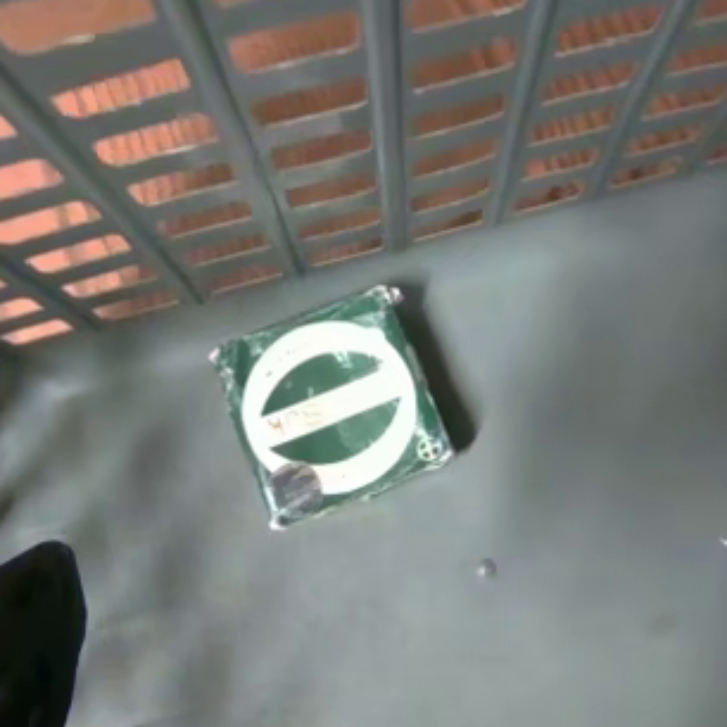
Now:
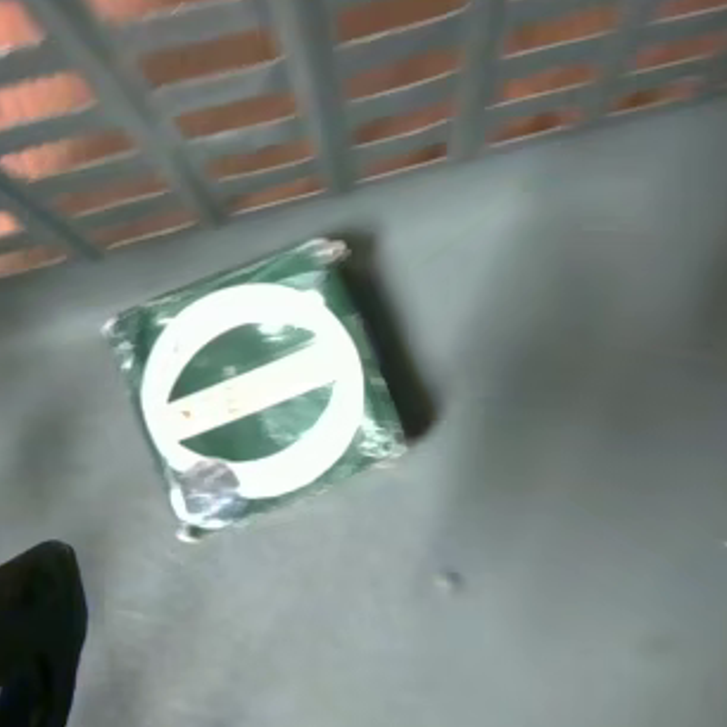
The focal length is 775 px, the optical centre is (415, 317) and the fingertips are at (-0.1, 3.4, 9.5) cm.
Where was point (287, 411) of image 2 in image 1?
[358, 423]
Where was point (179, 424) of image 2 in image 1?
[270, 433]
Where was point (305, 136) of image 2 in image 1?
[376, 203]
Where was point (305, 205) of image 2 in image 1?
[368, 260]
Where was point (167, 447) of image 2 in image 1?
[261, 452]
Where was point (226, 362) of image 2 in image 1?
[308, 384]
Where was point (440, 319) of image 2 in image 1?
[478, 352]
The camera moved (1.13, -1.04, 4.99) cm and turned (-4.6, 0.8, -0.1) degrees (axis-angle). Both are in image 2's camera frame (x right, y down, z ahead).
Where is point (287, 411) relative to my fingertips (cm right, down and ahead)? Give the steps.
Same point in image 1: (358, 423)
Lens distortion: small
With the camera's turn undone = (358, 423) rotated by (4.6, -0.8, 0.1) degrees = (347, 360)
Disparity in x = 347 - 287 = 60 px
Pixels from centre = 347 - 415 = -68 px
Depth = (focal length * move right - pixels from centre * move ahead) / disparity = (775 * 1.13 - (-68) * 4.99) / 60 = (875.75 - (-339.32)) / 60 = 1215.07 / 60 = 20.3 cm
Right of the camera = (x - centre x) * depth / focal length = (287 - 415) * 20.3 / 775 = -3.4 cm
Down from the camera = (y - centre y) * depth / focal length = (411 - 317) * 20.3 / 775 = 2.5 cm
Offset = (right, down, depth) - fingertips = (-3.4, 2.5, 20.3) - (-0.1, 3.4, 9.5) = (-3.3, -0.9, 10.8) cm
Would closing now pinch that exact spot? no
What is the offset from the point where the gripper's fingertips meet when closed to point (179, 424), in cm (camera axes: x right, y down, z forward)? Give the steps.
Same point in image 1: (270, 433)
Lens distortion: small
With the camera's turn undone = (270, 433) rotated by (4.6, -0.8, 0.1) degrees = (260, 370)
Disparity in x = 260 - 179 = 81 px
Pixels from centre = 260 - 415 = -155 px
Depth = (focal length * move right - pixels from centre * move ahead) / disparity = (775 * 1.13 - (-155) * 4.99) / 81 = (875.75 - (-773.45)) / 81 = 1649.2 / 81 = 20.4 cm
Right of the camera = (x - centre x) * depth / focal length = (179 - 415) * 20.4 / 775 = -6.2 cm
Down from the camera = (y - centre y) * depth / focal length = (424 - 317) * 20.4 / 775 = 2.8 cm
Offset = (right, down, depth) - fingertips = (-6.2, 2.8, 20.4) - (-0.1, 3.4, 9.5) = (-6.1, -0.6, 10.9) cm
Would closing now pinch that exact spot? no
